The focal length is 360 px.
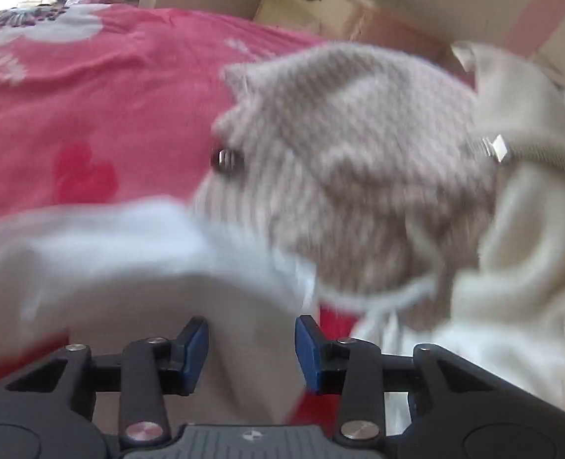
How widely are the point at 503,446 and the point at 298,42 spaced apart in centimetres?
58.9

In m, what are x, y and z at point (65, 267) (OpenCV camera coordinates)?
(-0.106, 0.019, 0.158)

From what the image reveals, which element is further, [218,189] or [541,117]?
[218,189]

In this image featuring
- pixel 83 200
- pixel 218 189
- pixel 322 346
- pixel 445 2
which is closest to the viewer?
pixel 322 346

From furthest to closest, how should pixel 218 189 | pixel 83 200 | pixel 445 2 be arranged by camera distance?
pixel 445 2
pixel 218 189
pixel 83 200

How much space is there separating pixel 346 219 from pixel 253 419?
0.165 meters

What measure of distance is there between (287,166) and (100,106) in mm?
177

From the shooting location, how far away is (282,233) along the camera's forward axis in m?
0.272

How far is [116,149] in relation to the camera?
0.269m

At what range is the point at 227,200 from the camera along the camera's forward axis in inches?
10.91

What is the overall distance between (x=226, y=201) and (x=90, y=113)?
0.148m

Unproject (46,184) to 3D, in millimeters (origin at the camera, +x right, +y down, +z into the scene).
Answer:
(-167, -33, 224)

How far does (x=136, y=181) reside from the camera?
0.259m

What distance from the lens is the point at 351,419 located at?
6.2 centimetres

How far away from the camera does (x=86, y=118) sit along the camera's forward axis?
0.901 ft

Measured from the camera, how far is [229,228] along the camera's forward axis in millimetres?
259

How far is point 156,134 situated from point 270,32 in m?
0.332

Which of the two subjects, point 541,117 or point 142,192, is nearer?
point 541,117

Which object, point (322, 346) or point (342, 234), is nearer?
point (322, 346)

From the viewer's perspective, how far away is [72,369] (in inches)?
2.86

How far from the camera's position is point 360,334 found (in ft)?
0.786

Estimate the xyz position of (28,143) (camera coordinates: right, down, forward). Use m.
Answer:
(-0.197, -0.069, 0.235)

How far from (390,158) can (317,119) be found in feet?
0.251
